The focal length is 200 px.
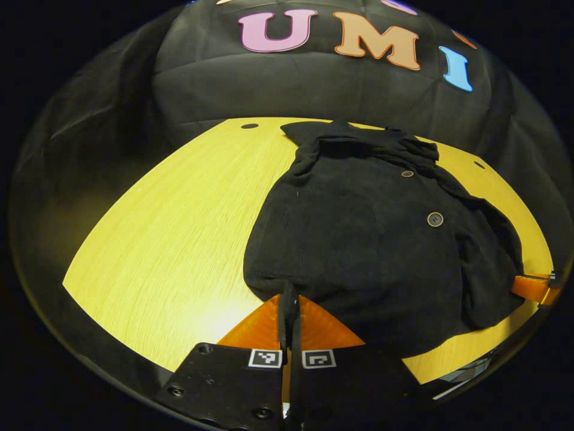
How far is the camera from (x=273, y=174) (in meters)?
0.285

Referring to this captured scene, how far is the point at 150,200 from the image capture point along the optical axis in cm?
24.7

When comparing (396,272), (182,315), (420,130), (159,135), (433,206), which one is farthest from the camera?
(159,135)

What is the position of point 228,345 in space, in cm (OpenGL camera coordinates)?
(-3.1, -7.6, -7.3)

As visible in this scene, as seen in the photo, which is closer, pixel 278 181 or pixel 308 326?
pixel 308 326

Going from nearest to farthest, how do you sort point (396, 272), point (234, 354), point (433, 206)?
point (234, 354) < point (396, 272) < point (433, 206)

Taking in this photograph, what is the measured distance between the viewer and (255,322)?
0.096 meters

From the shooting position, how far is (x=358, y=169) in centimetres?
28.3

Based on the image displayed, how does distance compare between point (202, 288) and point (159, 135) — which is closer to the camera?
point (202, 288)

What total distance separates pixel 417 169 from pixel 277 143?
0.958ft

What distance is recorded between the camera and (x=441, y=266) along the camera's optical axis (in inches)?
5.47

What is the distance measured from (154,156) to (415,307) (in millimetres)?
987

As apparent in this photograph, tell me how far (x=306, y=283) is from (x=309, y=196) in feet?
0.406

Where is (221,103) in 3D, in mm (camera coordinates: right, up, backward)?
(-264, 506, -598)

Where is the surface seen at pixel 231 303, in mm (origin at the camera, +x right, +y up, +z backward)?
(-46, -82, -137)

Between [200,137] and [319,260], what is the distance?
52.1 centimetres

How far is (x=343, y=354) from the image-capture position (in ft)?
0.194

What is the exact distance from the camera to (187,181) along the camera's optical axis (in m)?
0.281

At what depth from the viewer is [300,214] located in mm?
206

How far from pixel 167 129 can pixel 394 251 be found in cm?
98.0

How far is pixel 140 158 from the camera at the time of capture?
588 mm

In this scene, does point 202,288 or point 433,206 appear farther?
point 433,206

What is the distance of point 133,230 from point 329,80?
0.747 metres
